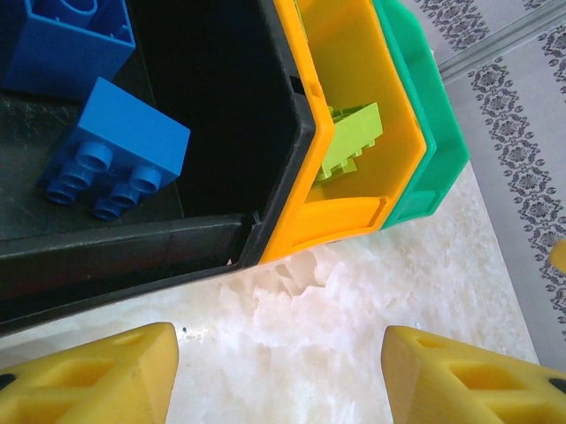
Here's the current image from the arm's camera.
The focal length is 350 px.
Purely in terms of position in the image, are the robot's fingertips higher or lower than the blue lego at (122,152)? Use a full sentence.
The robot's fingertips are lower in the image.
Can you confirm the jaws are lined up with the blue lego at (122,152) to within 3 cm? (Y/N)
N
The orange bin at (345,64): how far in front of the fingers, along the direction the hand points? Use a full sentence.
Depth-wise, along the approach, the orange bin at (345,64) lies in front of the fingers by 18.8 cm.
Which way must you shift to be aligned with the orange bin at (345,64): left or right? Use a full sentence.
Relative to my fingers, the orange bin at (345,64) is on my right.
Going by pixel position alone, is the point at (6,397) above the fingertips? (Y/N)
N.
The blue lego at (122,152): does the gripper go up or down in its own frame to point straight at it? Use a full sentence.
In the gripper frame, the vertical direction toward the blue lego at (122,152) is up.
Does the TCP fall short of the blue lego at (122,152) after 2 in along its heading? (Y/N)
N
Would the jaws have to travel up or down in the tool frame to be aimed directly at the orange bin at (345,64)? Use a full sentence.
In the end effector's frame, pointing straight at the orange bin at (345,64) requires the gripper to move up.
